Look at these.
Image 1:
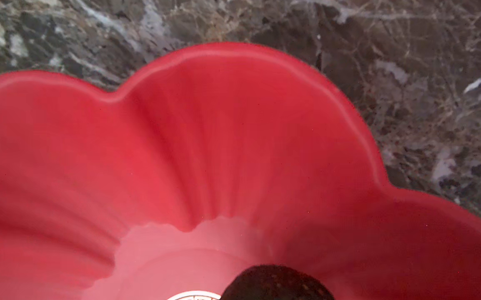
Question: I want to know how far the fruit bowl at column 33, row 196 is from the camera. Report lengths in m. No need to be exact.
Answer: 0.12 meters

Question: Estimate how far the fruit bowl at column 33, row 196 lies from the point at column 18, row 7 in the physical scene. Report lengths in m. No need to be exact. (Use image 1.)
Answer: 0.09 meters

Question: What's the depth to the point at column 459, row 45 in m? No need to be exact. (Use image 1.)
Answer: 0.12 meters

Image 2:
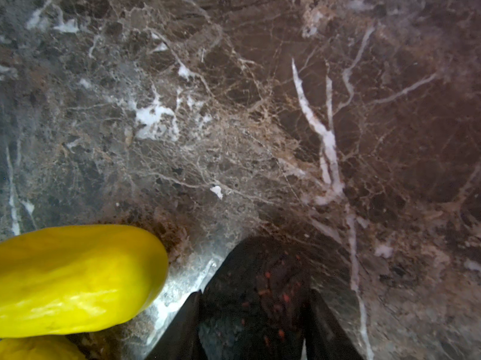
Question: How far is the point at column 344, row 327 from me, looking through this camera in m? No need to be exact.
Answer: 0.11 meters

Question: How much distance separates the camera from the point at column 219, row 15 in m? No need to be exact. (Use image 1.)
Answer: 0.14 meters

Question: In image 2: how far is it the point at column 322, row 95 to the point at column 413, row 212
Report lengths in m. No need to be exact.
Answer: 0.08 meters

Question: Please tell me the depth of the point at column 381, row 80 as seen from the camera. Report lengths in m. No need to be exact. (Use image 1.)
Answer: 0.13 meters

